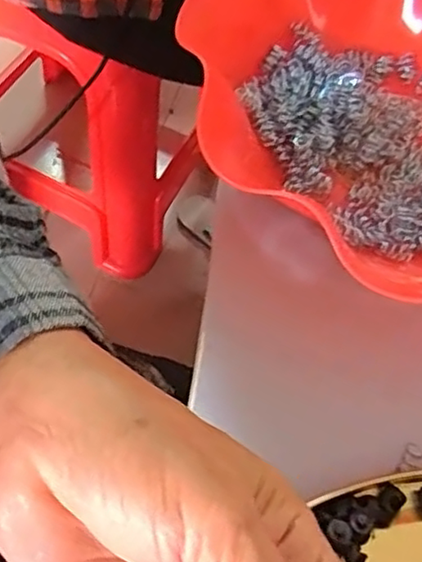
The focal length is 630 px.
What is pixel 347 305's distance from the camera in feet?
0.992

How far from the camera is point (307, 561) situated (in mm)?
196

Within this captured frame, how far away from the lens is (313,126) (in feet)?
1.065

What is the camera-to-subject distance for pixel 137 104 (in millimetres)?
851

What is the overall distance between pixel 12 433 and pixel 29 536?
0.094 ft

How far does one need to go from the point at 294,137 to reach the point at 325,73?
45 millimetres

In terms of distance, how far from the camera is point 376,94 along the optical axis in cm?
34.3

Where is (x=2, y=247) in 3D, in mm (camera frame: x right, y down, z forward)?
(-75, -13, 221)

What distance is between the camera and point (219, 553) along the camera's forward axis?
0.551 feet

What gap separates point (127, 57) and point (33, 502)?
61.5cm

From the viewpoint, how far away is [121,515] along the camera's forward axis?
0.560ft

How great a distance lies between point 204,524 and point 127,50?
62.0cm

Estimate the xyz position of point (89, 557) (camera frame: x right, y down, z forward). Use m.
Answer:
(-0.035, 0.078, 0.185)

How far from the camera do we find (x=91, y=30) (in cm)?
67.0

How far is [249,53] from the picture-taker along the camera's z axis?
12.69 inches

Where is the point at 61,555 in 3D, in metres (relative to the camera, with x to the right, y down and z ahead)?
(-0.043, 0.076, 0.181)
